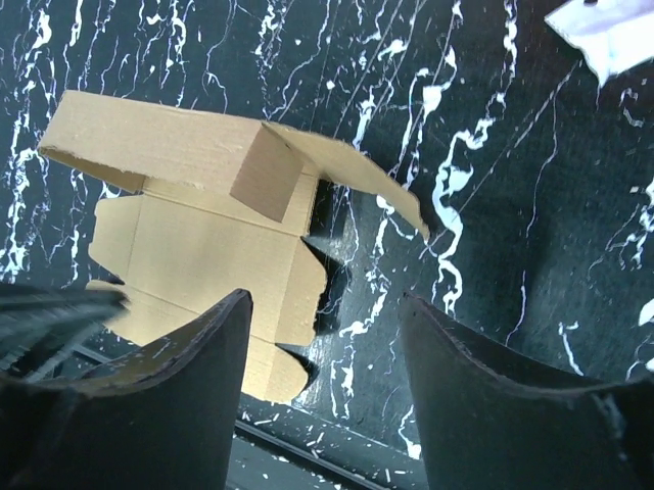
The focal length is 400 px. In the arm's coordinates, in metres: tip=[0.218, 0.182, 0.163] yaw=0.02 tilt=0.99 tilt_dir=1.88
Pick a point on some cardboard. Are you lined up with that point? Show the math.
Cardboard: at (215, 225)
Spot straight below the gripper: (413, 287)
Offset right in the picture ≈ -0.169 m
Offset up in the picture ≈ 0.053 m
Picture right, in the arm's axes = (cos(yaw), sin(yaw)) = (cos(0.02), sin(0.02)) = (1.000, 0.020)
Picture up, in the arm's axes = (-sin(yaw), cos(yaw)) = (-0.020, 1.000)
Move = offset right × picture right + offset up × picture up = -0.169 × (1.000, 0.020) + 0.053 × (-0.020, 1.000) = (-0.170, 0.050) m
Target = tip + move = (0.218, 0.182) + (-0.170, 0.050) = (0.048, 0.232) m
Length of the move = √((-0.170)² + 0.050²) = 0.177 m
Lined up (within 0.02 m)? 0.177 ≥ 0.02, so no
